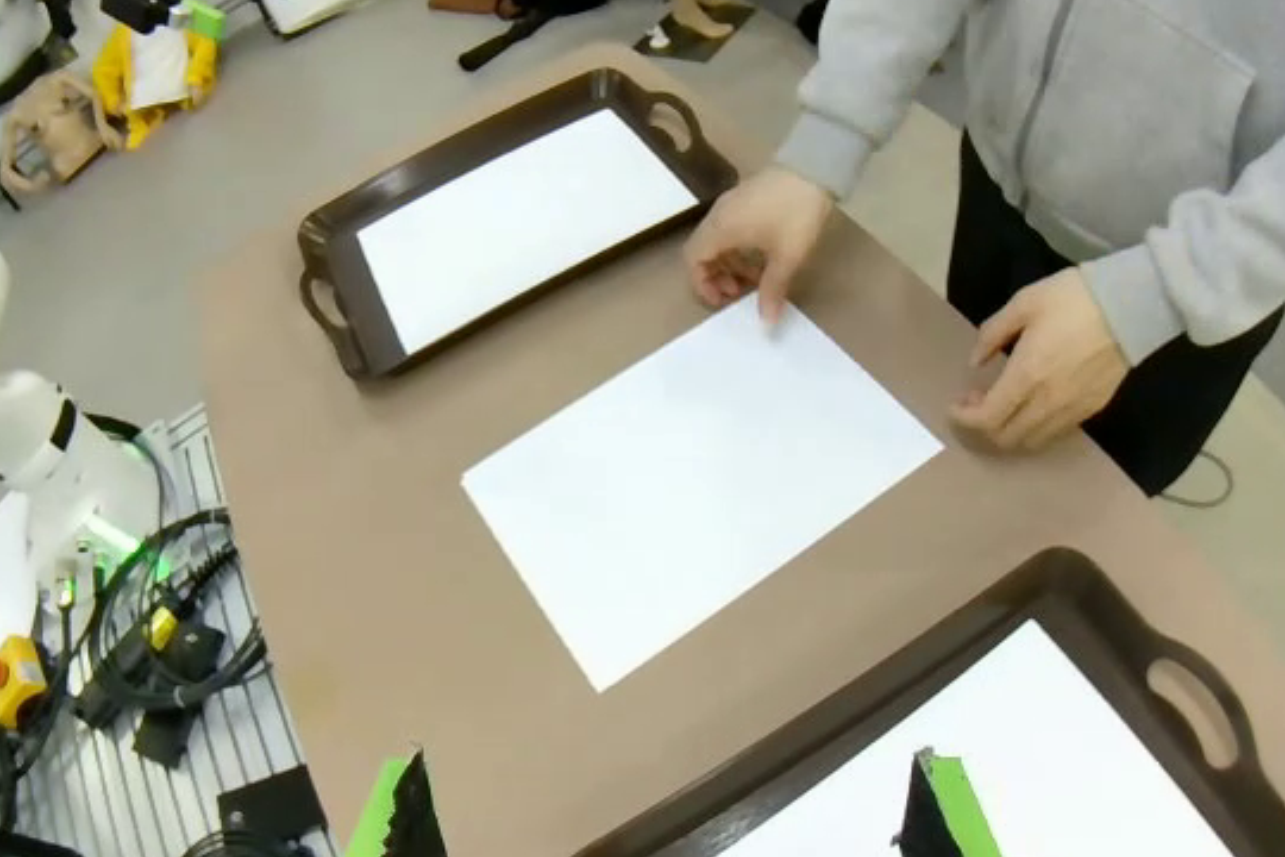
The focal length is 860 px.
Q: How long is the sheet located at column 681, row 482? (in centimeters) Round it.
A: 29 centimetres
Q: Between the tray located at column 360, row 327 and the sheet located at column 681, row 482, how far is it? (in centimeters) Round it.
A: 36 centimetres
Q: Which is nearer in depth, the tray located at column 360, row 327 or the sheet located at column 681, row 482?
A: the sheet
